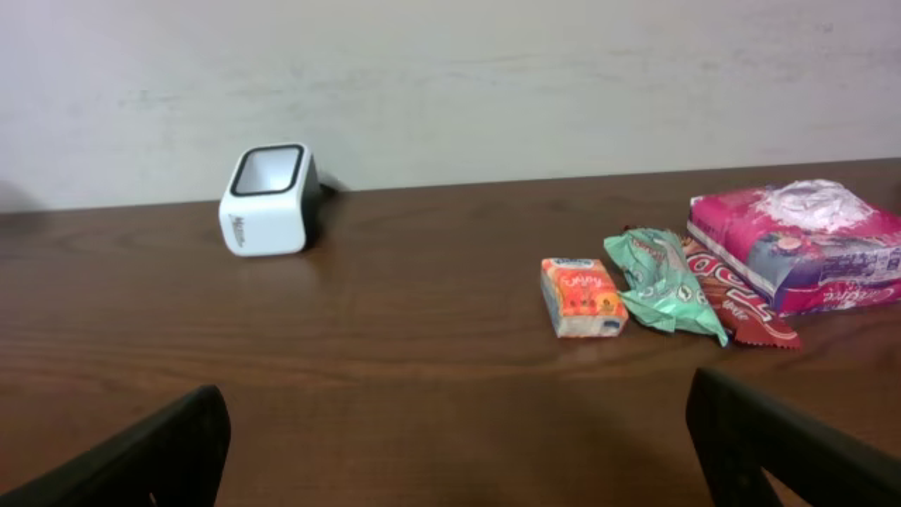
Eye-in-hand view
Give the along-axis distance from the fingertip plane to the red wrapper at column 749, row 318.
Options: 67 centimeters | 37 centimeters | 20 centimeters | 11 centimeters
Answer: 20 centimeters
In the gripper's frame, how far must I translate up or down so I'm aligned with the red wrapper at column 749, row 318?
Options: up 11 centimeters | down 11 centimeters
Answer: down 11 centimeters
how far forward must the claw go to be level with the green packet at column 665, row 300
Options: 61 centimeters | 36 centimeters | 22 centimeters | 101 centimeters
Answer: 22 centimeters
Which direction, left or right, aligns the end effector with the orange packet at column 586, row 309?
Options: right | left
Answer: right
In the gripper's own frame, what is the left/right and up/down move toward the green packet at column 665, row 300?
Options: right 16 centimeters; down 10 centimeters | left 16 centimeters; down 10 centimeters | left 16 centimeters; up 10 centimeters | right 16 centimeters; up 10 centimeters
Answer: right 16 centimeters; down 10 centimeters
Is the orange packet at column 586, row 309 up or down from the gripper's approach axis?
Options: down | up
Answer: down
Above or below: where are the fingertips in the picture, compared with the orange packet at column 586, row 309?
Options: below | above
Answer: below
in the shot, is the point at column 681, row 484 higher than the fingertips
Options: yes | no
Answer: no
